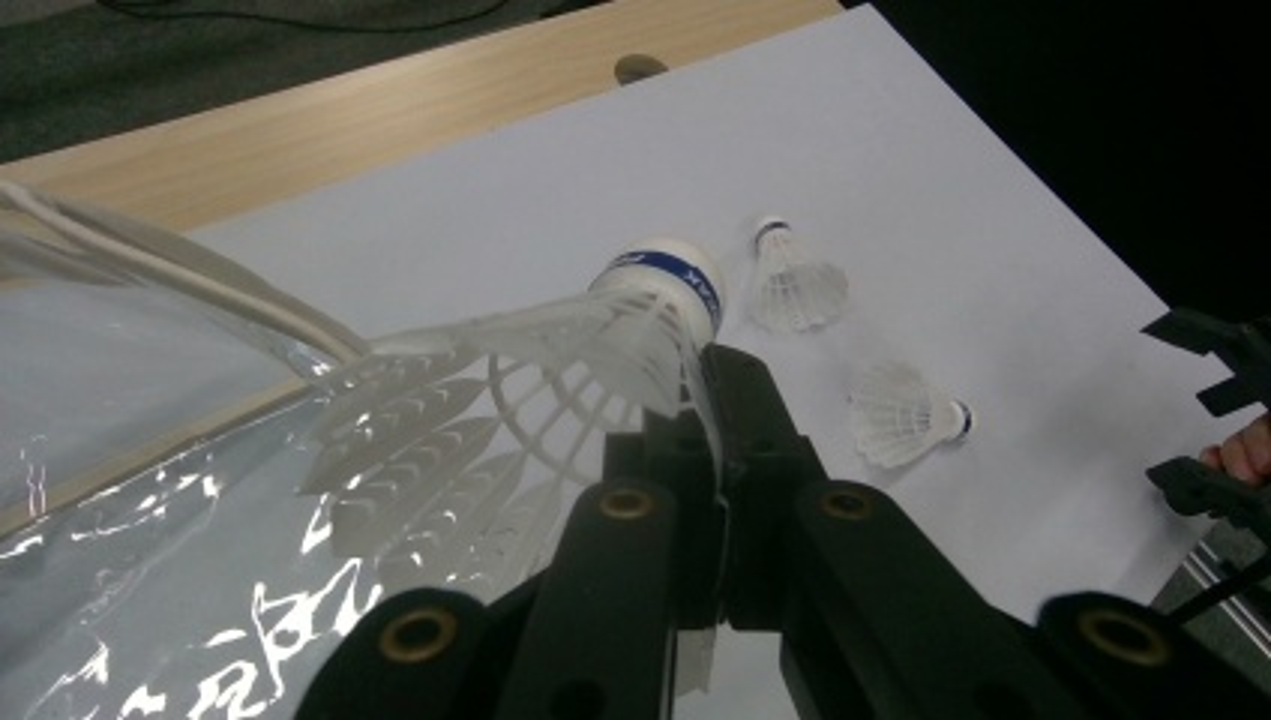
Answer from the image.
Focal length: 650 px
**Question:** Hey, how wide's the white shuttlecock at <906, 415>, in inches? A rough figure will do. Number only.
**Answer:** 2

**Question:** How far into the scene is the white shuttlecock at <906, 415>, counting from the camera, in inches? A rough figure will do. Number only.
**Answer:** 17

